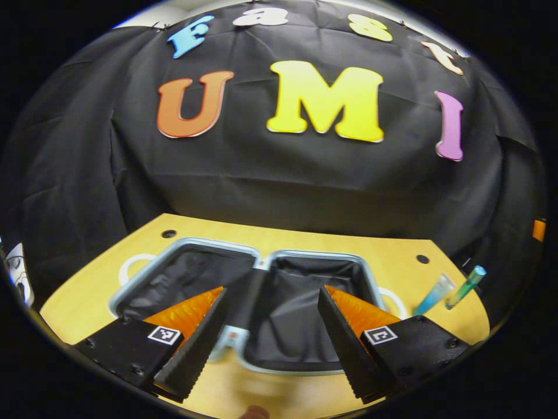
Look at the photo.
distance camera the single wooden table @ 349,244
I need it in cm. 51.9 cm
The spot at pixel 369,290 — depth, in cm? 27.0 cm
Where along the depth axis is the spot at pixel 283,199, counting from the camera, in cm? 54.3 cm
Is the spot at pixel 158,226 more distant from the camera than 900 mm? no
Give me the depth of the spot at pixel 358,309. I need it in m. 0.096 m
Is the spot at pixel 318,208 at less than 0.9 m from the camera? yes
